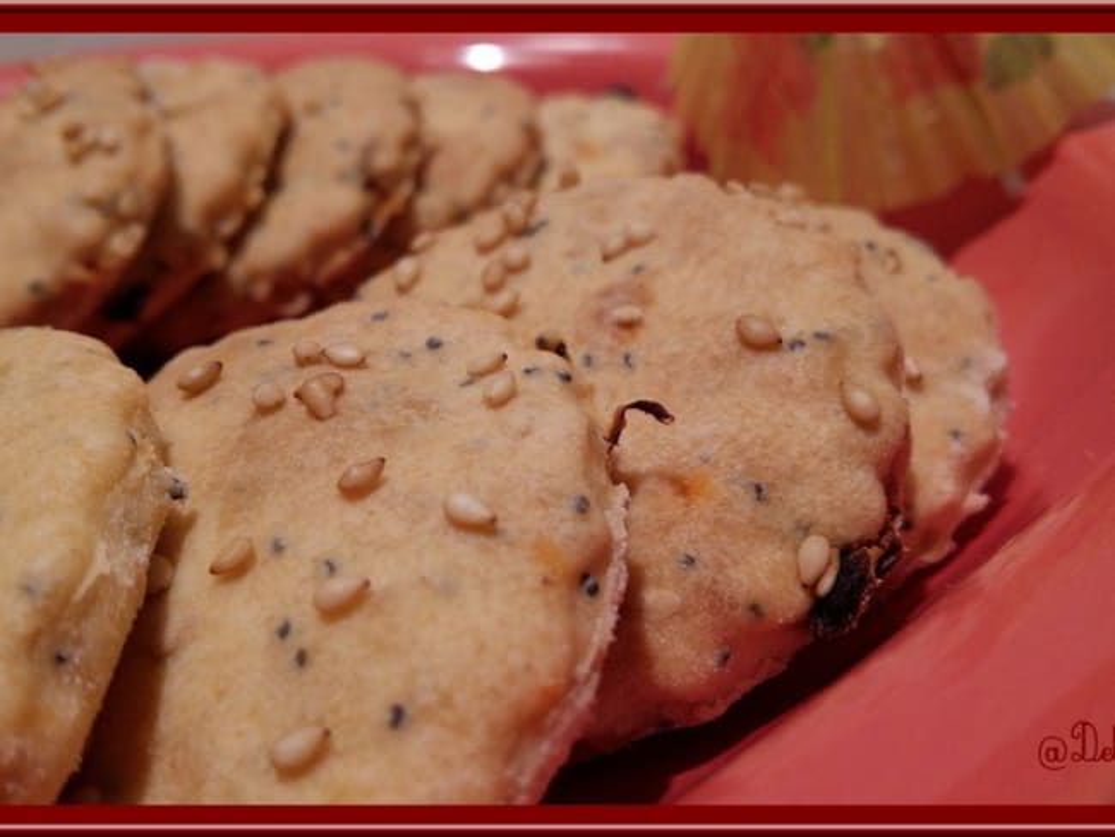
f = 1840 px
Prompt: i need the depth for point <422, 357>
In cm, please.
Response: 14.5 centimeters

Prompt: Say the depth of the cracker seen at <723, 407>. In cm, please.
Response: 14.6 centimeters

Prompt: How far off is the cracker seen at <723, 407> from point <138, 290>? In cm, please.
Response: 6.3 centimeters

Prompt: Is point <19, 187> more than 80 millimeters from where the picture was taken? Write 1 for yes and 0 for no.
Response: 1

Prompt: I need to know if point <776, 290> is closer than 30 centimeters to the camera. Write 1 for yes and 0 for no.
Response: 1

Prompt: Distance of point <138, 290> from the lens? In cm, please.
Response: 17.7 centimeters

